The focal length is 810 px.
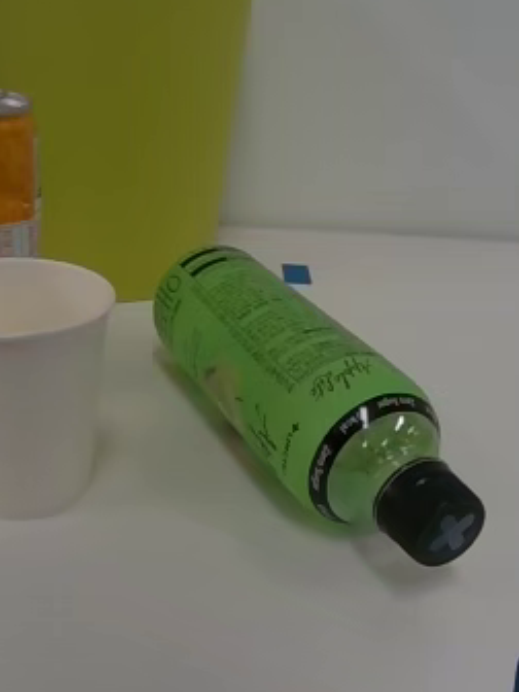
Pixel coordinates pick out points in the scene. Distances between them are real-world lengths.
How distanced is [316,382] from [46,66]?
24.1 centimetres

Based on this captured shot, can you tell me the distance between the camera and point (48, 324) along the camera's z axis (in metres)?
0.314

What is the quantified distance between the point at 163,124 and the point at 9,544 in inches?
10.50

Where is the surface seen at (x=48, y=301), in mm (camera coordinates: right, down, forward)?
(-82, -17, 313)

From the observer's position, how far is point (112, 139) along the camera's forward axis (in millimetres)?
454

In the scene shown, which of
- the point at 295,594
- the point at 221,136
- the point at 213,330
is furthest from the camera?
the point at 221,136

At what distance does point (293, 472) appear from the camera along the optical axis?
0.297m

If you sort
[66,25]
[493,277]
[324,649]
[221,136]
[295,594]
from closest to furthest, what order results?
[324,649] < [295,594] < [66,25] < [221,136] < [493,277]

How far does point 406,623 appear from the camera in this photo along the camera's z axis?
0.886ft

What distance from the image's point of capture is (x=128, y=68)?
1.443ft

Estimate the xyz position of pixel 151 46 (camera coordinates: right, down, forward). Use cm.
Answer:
(-5.7, -15.4, 43.9)

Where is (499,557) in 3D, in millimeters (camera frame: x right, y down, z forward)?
(93, 82, 309)

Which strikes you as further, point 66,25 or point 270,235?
point 270,235

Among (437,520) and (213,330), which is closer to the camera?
(437,520)

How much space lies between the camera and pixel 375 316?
51.8 centimetres

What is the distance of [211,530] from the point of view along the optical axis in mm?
305

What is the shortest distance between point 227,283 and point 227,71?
0.174 metres

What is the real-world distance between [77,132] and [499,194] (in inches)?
14.52

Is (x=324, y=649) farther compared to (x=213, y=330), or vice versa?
(x=213, y=330)

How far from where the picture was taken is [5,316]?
12.31 inches

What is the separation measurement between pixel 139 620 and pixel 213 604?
0.027 metres

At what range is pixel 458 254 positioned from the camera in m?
0.646

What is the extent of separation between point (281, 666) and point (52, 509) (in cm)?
11.0
